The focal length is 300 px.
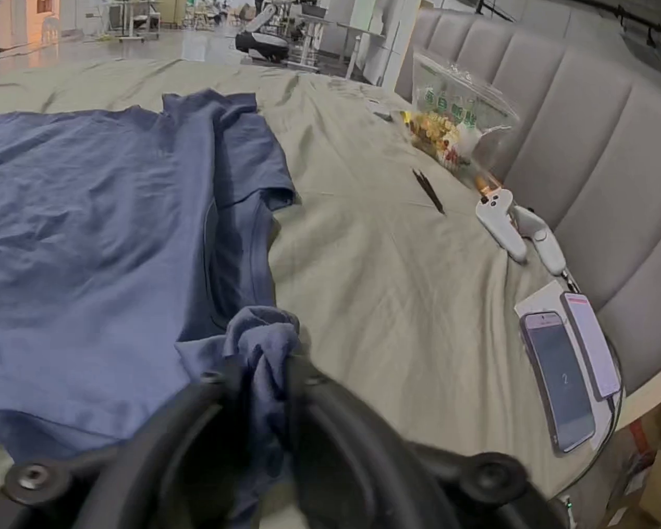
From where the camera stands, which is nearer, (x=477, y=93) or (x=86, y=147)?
(x=86, y=147)

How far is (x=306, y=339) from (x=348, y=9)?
574.8cm

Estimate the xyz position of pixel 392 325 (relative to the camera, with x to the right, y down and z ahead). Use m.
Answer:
(0.054, 0.052, 0.248)

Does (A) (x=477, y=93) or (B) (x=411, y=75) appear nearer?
(A) (x=477, y=93)

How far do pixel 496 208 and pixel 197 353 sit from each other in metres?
0.448

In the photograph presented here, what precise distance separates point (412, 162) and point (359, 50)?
13.632ft

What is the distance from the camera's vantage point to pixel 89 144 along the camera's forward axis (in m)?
0.275

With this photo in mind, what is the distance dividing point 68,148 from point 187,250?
267 millimetres

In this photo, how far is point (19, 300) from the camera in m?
0.127

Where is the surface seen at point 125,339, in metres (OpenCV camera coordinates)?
(-0.125, 0.051, 0.152)

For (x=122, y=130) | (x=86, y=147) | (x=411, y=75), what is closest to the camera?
(x=86, y=147)

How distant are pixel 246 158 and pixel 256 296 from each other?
201mm

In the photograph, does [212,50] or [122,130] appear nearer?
[122,130]

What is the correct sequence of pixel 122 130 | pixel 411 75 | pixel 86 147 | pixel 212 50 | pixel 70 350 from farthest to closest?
pixel 212 50
pixel 411 75
pixel 122 130
pixel 86 147
pixel 70 350

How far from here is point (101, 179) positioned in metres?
0.238

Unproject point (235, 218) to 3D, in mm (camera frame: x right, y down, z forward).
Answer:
(-90, -44, 267)

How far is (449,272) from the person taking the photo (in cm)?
32.1

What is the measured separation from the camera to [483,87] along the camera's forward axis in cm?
37.3

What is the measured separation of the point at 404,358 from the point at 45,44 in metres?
7.013

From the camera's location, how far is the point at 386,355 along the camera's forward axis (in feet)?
0.741

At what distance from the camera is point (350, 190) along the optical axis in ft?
1.219

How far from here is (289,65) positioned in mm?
3159

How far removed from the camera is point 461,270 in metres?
0.330
